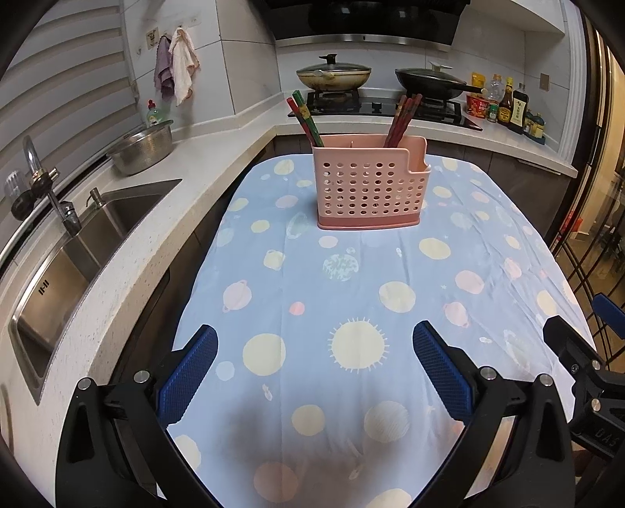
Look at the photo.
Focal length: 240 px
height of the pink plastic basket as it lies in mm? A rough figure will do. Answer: 141 millimetres
